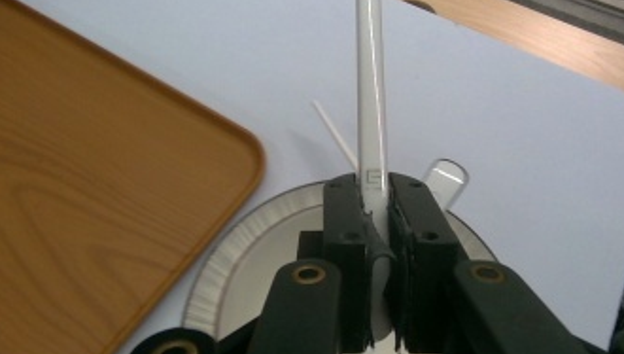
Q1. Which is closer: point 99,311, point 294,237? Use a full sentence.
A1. Of point 99,311 and point 294,237, the lower depth value goes to point 294,237.

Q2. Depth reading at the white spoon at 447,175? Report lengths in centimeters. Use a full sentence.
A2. In this image, the depth of the white spoon at 447,175 is roughly 19.1 centimeters.

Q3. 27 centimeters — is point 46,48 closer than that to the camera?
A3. nope

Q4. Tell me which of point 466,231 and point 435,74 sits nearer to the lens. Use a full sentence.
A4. In the comparison between point 466,231 and point 435,74, the closer to the camera is point 466,231.

